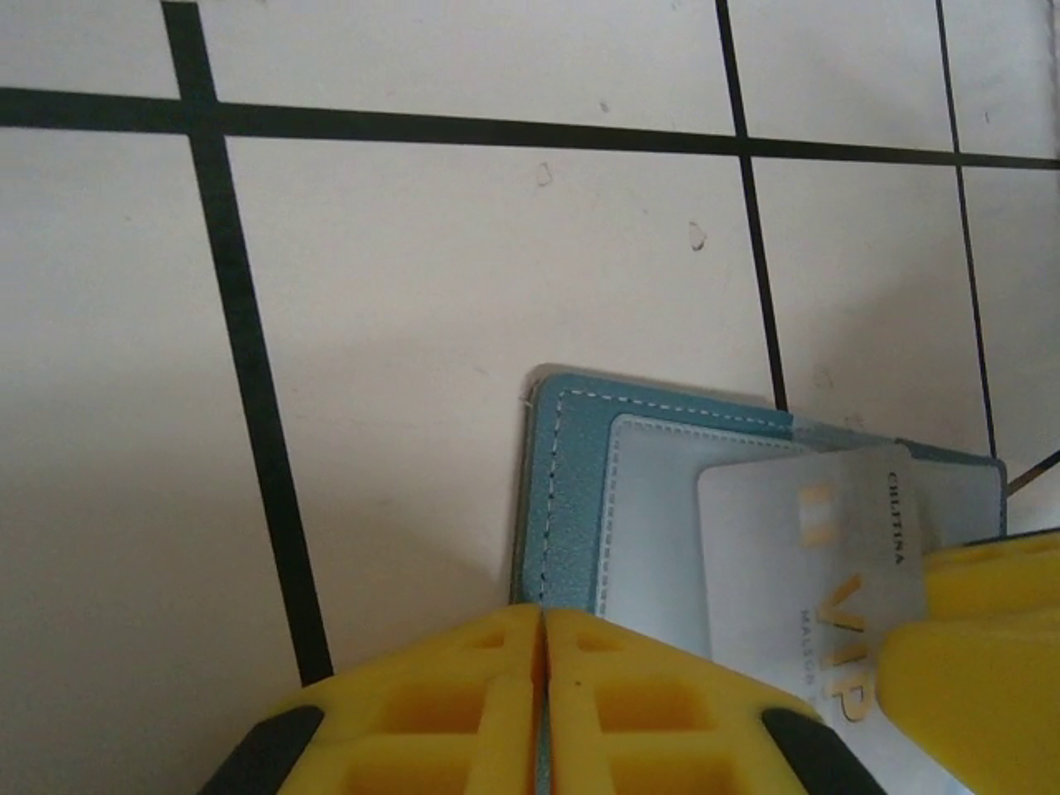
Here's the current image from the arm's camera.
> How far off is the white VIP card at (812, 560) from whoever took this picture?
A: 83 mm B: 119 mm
B: 119 mm
